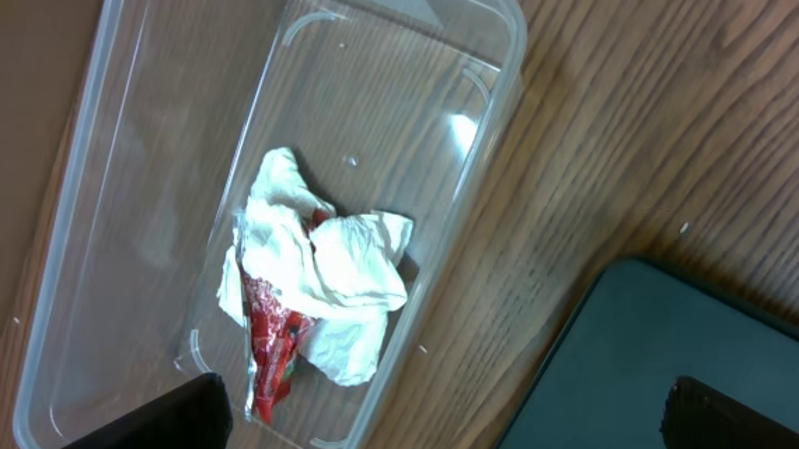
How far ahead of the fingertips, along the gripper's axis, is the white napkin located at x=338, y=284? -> ~0.152 meters
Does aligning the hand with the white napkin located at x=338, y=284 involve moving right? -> No
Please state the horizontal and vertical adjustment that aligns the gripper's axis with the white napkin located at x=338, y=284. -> 0.062 meters left, then 0.064 meters down
